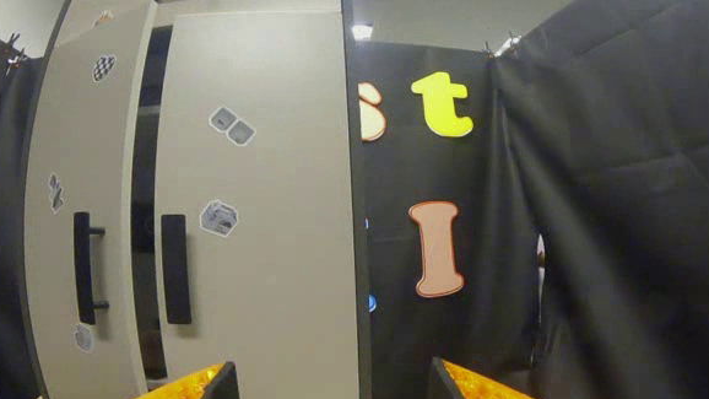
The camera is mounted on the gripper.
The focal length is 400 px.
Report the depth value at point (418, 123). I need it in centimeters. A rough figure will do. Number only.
125
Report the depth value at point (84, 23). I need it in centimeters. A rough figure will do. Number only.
52
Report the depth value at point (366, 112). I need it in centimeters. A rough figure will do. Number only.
122
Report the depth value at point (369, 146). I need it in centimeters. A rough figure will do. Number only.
119
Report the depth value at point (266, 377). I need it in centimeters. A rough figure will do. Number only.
43
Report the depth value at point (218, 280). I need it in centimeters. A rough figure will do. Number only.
43
